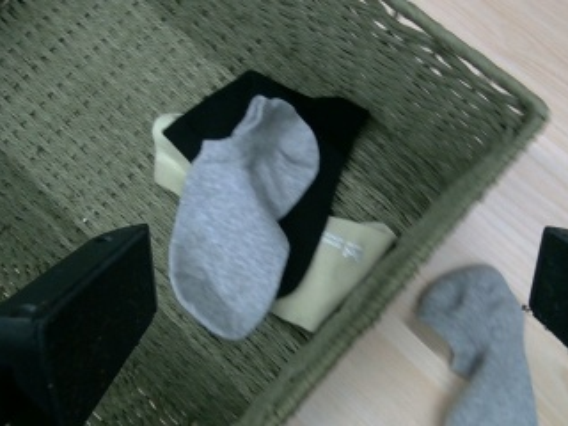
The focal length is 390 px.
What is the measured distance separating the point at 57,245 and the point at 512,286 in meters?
0.333

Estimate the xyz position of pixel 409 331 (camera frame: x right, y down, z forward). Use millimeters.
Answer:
(88, 83, 264)

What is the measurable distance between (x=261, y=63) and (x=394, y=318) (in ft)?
0.717

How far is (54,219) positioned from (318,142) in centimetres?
20.9

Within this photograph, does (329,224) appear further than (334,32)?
Yes

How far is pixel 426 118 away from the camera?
9.03 inches

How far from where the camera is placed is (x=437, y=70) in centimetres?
18.9

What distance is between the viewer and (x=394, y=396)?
25.9 cm

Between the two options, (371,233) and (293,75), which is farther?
(293,75)

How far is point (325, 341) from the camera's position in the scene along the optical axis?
0.164 m

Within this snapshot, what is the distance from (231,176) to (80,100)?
0.552 ft

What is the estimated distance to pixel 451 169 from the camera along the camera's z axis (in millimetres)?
253

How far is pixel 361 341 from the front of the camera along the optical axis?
26.7 centimetres

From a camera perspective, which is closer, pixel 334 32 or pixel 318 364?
pixel 318 364

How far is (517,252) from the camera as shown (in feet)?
0.863

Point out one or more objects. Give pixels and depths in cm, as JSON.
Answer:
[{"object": "grey sock", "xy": [236, 208], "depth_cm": 23.7}, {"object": "black sock", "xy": [327, 167], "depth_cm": 26.8}]

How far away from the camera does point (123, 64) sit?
1.048ft

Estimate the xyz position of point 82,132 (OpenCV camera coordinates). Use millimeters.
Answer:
(-159, -64, 313)
